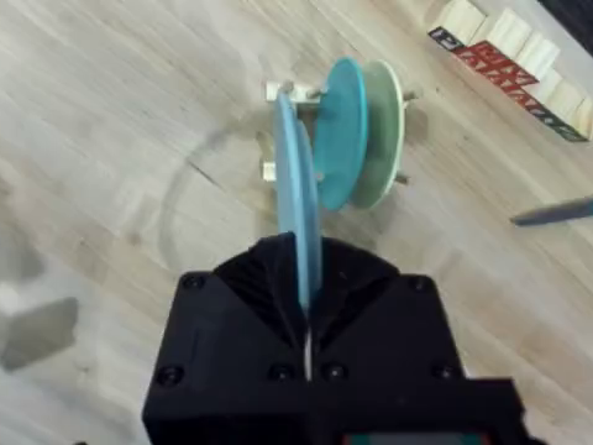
**Need depth of point (471, 292) from the camera. [centimeters]**
around 45.5cm

**Need depth of point (106, 375) from the camera. [centimeters]**
around 42.4cm

**Need depth of point (121, 351) from the camera. [centimeters]**
around 42.1cm

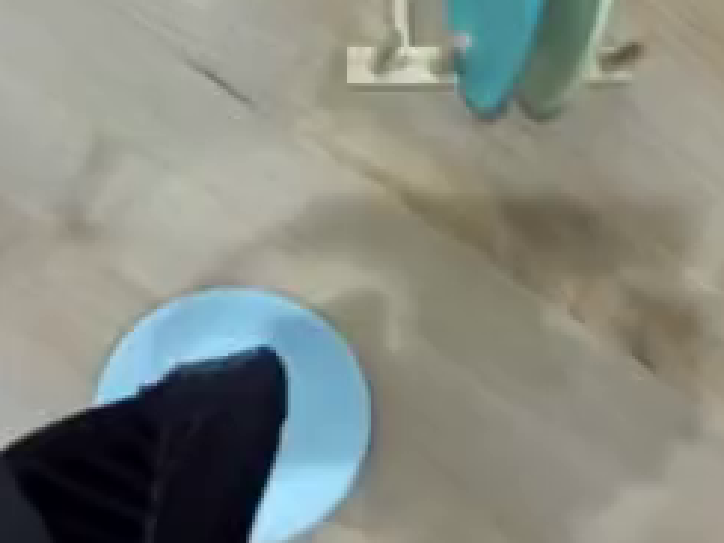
**Need depth of point (431, 286) from the camera. [centimeters]**
around 48.7cm

**Need depth of point (425, 422) from the camera. [centimeters]**
around 48.9cm

**Need depth of point (627, 69) from the camera. [centimeters]**
around 46.2cm

